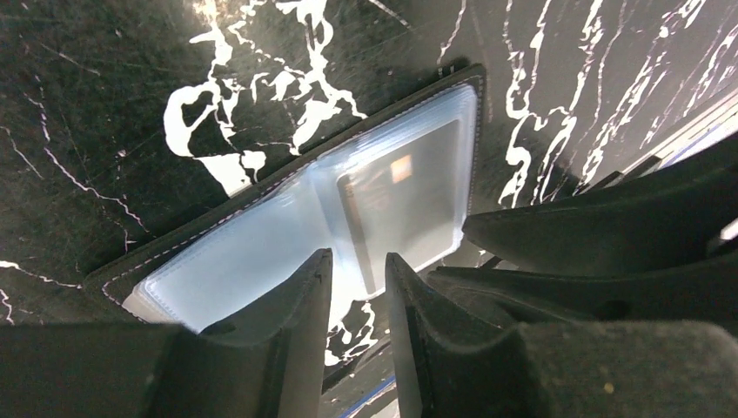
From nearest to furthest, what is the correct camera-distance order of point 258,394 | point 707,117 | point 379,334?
point 258,394 → point 379,334 → point 707,117

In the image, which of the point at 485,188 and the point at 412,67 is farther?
the point at 485,188

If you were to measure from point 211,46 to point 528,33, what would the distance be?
0.13 m

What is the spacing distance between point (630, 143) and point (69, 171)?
39.4 centimetres

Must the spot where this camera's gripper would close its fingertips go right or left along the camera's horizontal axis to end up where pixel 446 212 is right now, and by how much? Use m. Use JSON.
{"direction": "right", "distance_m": 0.043}

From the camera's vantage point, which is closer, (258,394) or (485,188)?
(258,394)

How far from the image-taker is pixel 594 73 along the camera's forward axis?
0.21m

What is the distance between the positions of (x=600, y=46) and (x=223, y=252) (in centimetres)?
21.6

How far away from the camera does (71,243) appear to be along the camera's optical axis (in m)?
0.10

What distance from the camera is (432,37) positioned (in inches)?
5.14

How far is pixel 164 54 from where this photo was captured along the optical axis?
87 mm

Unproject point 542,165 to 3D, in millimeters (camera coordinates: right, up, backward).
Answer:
(120, 31, -249)

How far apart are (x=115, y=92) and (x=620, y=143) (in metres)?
0.36

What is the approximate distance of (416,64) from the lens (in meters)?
0.13

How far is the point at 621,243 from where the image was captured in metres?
0.14

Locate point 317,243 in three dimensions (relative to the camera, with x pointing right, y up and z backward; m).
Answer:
(-0.018, -0.012, -0.148)

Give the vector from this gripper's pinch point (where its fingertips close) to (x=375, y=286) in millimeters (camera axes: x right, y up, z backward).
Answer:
(9, -20, -40)

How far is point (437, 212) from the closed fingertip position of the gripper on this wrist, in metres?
0.05

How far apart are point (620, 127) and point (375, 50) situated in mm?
262

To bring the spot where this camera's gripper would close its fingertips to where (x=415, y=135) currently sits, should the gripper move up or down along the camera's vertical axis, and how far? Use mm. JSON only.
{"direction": "up", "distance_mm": 46}

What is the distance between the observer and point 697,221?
123 millimetres

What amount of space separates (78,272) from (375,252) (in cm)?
10.7

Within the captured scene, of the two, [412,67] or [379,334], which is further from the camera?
[379,334]

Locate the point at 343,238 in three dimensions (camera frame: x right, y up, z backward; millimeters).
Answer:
(-8, -10, -153)

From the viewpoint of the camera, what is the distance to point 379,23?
0.12 metres

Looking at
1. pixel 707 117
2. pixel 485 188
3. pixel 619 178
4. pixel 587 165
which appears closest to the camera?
pixel 485 188

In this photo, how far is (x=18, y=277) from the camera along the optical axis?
9.9 cm
